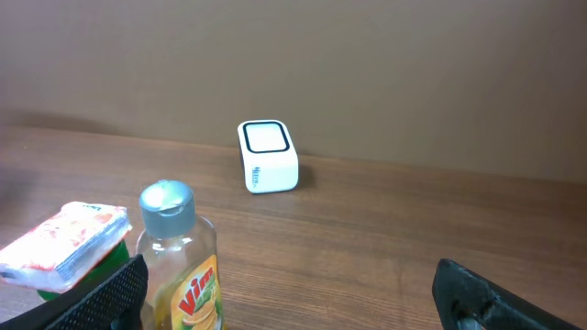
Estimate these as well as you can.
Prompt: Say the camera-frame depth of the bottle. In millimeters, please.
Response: 186 millimeters

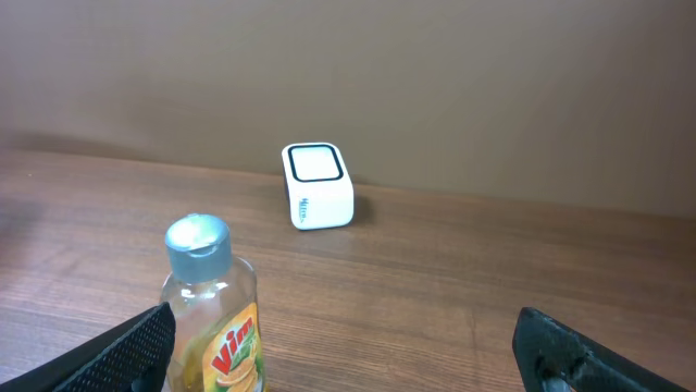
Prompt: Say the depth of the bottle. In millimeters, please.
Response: 186 millimeters

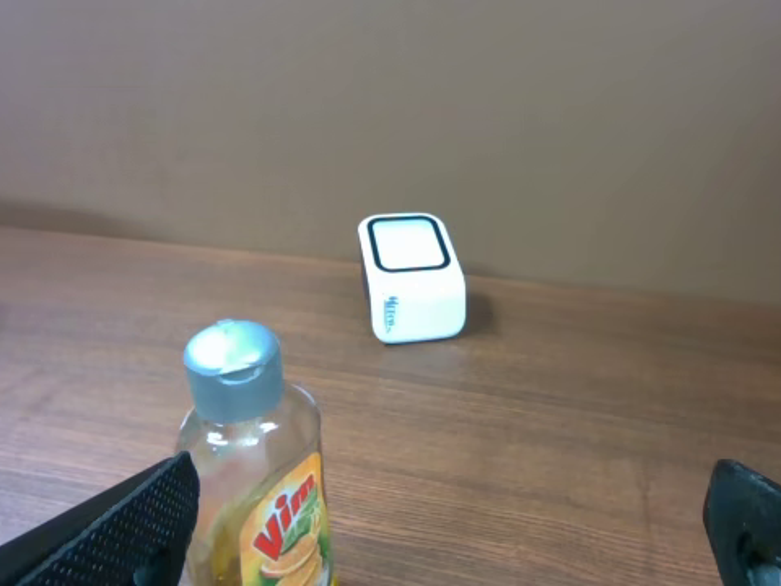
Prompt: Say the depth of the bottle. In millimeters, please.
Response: 186 millimeters

